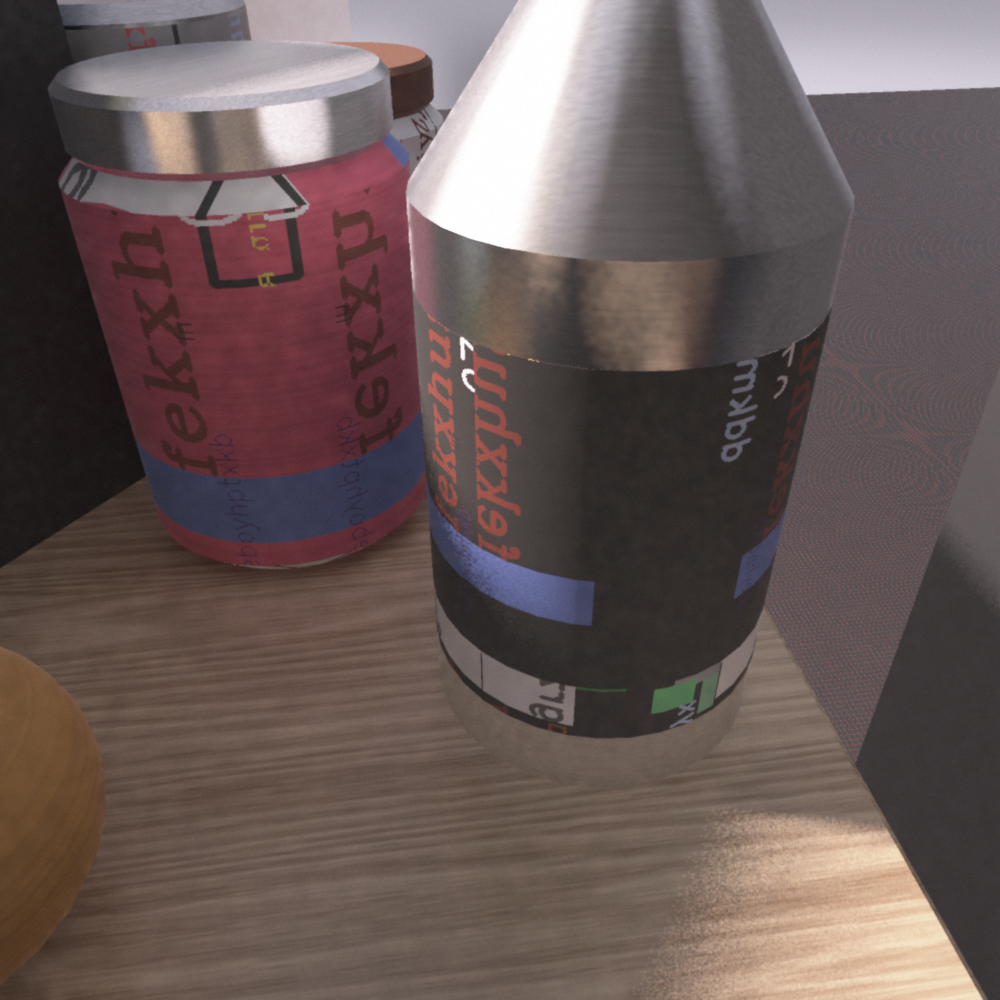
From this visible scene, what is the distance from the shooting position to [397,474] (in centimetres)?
22.4

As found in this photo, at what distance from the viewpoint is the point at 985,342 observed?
2.17 m

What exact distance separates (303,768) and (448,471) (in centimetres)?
7.3

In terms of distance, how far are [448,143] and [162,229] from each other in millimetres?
73

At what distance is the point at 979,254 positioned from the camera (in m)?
2.66

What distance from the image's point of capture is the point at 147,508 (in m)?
0.25

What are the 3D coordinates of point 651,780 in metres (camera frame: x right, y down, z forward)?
(0.030, 0.056, 0.173)

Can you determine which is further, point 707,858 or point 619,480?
point 707,858

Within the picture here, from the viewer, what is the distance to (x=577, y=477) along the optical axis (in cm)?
13.0

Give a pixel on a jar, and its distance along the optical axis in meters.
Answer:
(253,288), 0.177 meters

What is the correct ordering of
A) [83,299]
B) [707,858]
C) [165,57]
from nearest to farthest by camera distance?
[707,858]
[165,57]
[83,299]

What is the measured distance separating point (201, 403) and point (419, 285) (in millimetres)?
79

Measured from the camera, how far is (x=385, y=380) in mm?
207

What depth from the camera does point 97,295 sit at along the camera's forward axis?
191mm

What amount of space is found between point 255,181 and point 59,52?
77 mm

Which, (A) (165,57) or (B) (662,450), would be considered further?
(A) (165,57)

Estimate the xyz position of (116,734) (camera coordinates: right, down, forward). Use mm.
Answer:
(-81, 50, 184)

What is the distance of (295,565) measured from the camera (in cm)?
22.1
